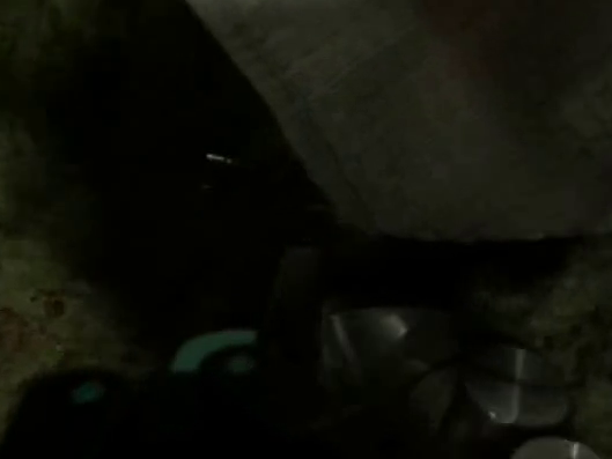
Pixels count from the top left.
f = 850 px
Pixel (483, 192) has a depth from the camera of 32.9 centimetres.
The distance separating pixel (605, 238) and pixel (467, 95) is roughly 11.2 centimetres.
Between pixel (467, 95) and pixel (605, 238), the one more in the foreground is pixel (467, 95).
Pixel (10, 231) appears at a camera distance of 35.8 centimetres.
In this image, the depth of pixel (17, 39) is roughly 32.4 centimetres.
